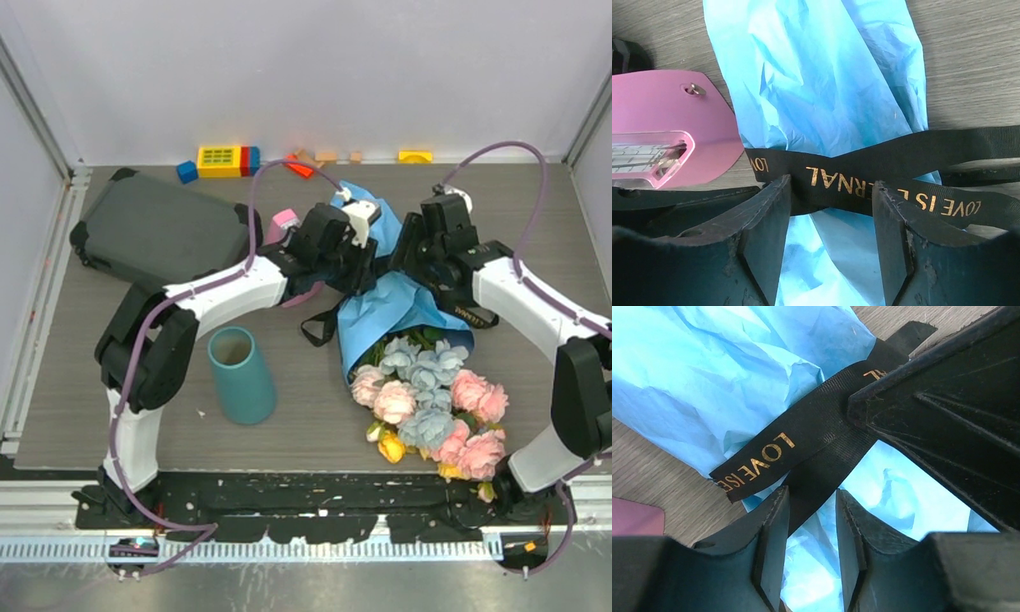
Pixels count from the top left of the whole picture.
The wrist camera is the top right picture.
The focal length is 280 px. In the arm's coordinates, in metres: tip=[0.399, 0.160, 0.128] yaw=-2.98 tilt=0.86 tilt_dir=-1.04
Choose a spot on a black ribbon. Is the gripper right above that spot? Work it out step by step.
Black ribbon: pixel (922, 162)
Going straight down, the gripper lands at: (832, 184)
Gap right in the image ≈ 0.043 m
Gap up in the image ≈ 0.010 m
Image right, in the arm's axes = (cos(yaw), sin(yaw)) = (cos(-2.98), sin(-2.98)) = (-0.987, -0.161)
Image up, in the arm's axes = (-sin(yaw), cos(yaw)) = (0.161, -0.987)
Move = gap right · image right + gap up · image up = 0.043 · (-0.987, -0.161) + 0.010 · (0.161, -0.987) = (-0.041, -0.017) m
Goal = tip + move = (0.399, 0.160) + (-0.041, -0.017) = (0.358, 0.143) m
Length of the move = √((-0.041)² + (-0.017)²) = 0.044 m
Lined up (within 0.02 m)? 0.044 ≥ 0.02, so no
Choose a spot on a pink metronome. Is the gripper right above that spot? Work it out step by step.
Pink metronome: pixel (641, 130)
Going straight down, the gripper lands at: (832, 184)
Gap right in the image ≈ -0.166 m
Gap up in the image ≈ 0.028 m
Image right, in the arm's axes = (cos(yaw), sin(yaw)) = (cos(-2.98), sin(-2.98)) = (-0.987, -0.161)
Image up, in the arm's axes = (-sin(yaw), cos(yaw)) = (0.161, -0.987)
Move = gap right · image right + gap up · image up = -0.166 · (-0.987, -0.161) + 0.028 · (0.161, -0.987) = (0.168, -0.001) m
Goal = tip + move = (0.399, 0.160) + (0.168, -0.001) = (0.567, 0.159) m
Length of the move = √(0.168² + (-0.001)²) = 0.168 m
Lined up (within 0.02 m)? 0.168 ≥ 0.02, so no
